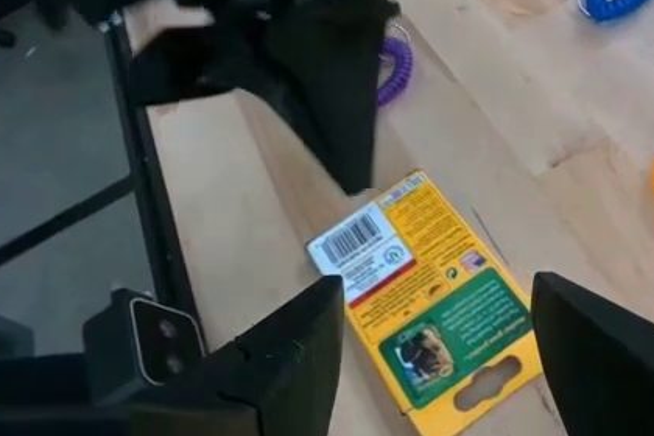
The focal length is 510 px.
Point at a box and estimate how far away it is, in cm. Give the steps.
Location: (427, 305)
Edges: (363, 208), (497, 403)
Size in the image = √((497 - 363)² + (403 - 208)²) = 237 px
Physical size ≈ 11.2 cm
Depth = focal length · physical size / size in the image = 510 · 11.2 / 237 = 24.1 cm
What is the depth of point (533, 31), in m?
0.298
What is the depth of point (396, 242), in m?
0.247
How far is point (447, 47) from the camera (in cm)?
31.0
